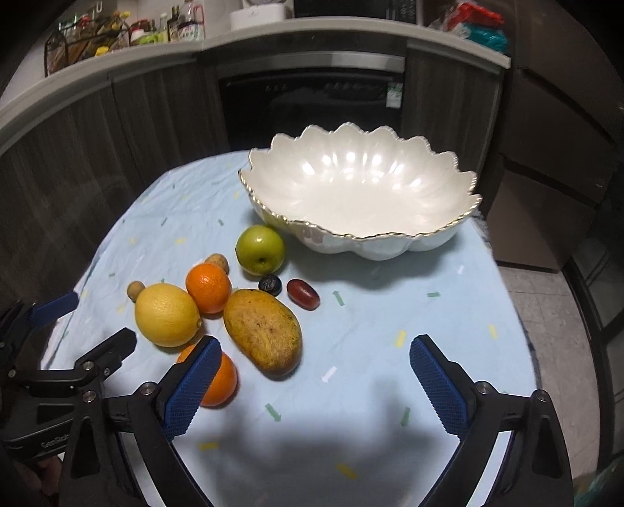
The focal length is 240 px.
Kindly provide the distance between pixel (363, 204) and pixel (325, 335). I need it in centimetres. 18.4 centimeters.
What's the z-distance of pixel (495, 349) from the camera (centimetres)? 16.2 centimeters.
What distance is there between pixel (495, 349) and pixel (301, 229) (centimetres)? 20.2 centimeters.
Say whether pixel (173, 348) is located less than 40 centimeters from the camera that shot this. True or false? True.
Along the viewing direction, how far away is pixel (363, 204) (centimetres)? 30.0 centimeters.
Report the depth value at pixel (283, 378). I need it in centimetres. 16.6 centimeters.
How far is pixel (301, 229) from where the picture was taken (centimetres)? 18.4 centimeters.
